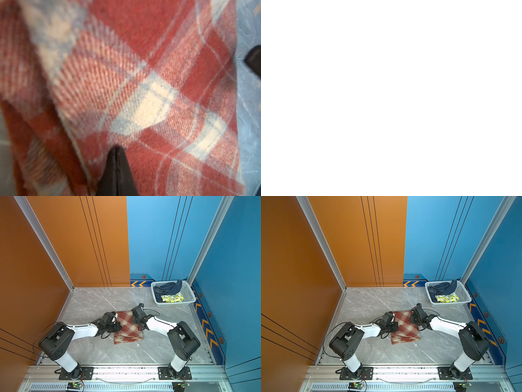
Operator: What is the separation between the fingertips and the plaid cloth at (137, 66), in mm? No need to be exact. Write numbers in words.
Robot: sixty-one millimetres
